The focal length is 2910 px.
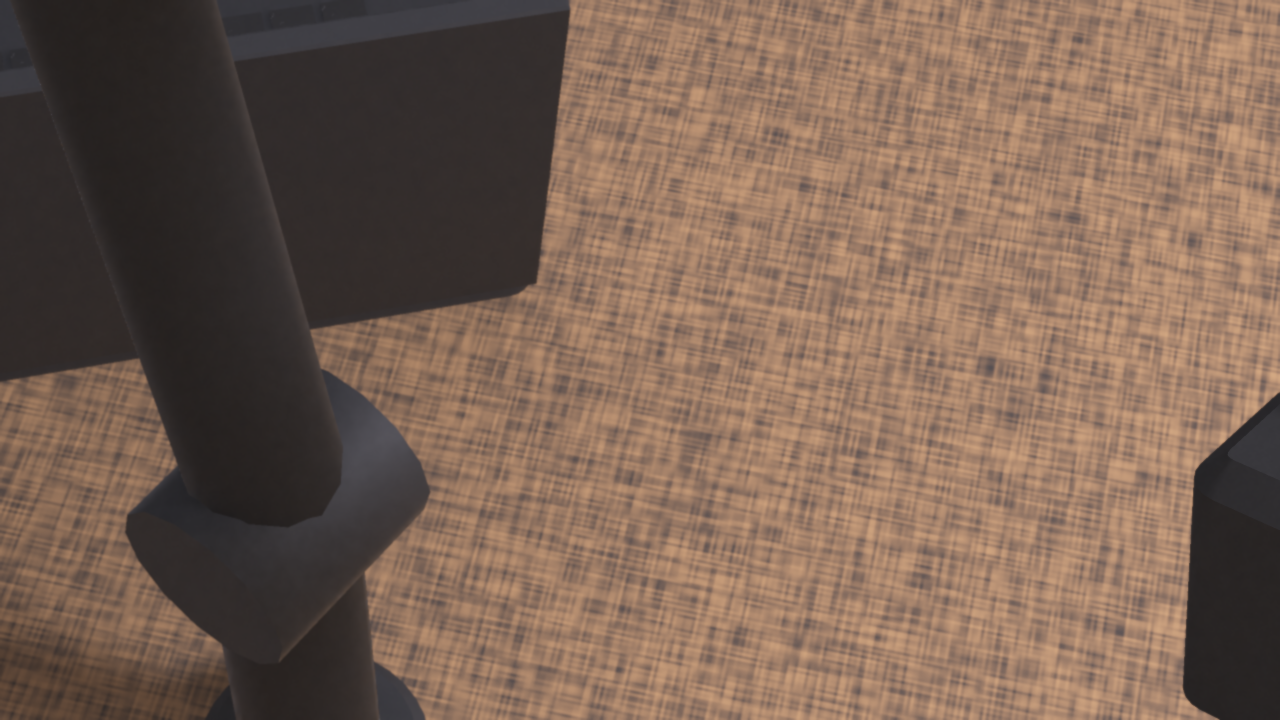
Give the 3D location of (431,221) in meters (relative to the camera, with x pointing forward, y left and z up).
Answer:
(0.942, 0.068, 0.045)

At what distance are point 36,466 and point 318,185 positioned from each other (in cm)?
15.9

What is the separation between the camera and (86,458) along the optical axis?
0.979 meters

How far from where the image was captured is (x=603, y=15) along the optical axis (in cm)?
109.2

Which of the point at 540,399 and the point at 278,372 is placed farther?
the point at 540,399

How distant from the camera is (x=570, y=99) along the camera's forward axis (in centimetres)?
107.0

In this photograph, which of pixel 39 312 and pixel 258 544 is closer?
pixel 258 544

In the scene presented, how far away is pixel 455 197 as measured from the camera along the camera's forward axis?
3.045ft

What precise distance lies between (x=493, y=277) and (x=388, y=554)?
0.105 m

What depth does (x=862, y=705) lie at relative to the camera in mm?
937

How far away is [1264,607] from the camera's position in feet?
1.484

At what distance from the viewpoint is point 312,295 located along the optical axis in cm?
98.1

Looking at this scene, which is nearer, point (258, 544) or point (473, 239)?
point (258, 544)

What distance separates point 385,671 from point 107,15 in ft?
1.151

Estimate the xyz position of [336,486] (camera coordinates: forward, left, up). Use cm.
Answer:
(74.5, 7.8, -3.2)

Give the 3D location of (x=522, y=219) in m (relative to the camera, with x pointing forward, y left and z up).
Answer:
(0.957, 0.039, 0.046)

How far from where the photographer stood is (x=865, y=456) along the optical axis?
989 mm

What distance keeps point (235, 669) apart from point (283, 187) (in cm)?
16.1

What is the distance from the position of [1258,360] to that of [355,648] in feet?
1.211

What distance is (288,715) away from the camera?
821 mm

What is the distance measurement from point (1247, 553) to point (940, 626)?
508 millimetres
